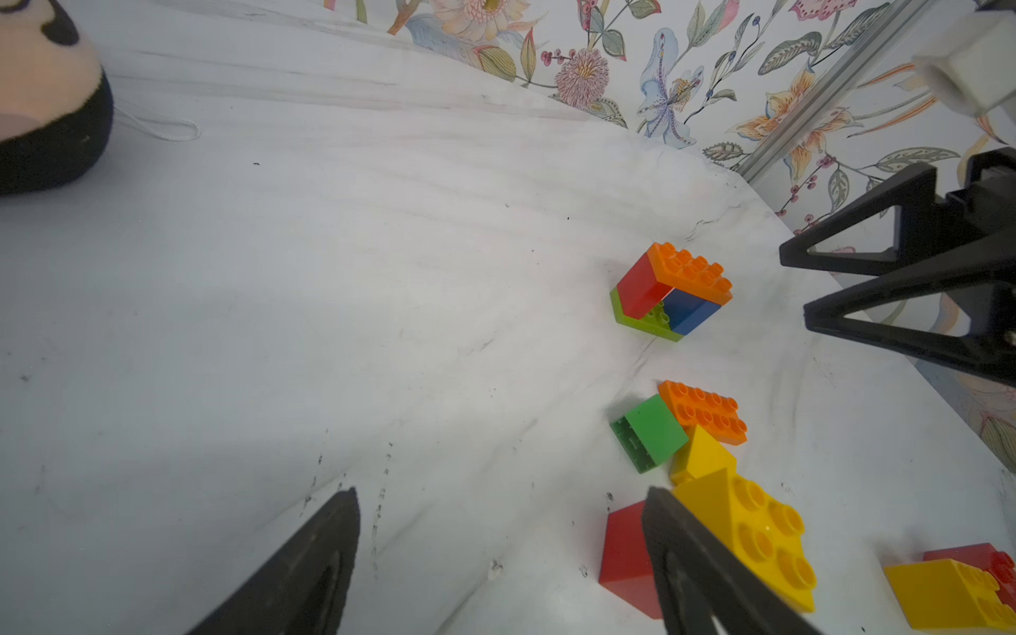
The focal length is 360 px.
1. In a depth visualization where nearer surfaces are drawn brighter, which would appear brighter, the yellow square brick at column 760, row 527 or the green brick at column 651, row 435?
the yellow square brick
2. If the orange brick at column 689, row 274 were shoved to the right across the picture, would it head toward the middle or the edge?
the edge
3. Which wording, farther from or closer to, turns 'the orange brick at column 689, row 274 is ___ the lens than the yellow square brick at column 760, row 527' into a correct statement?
farther from
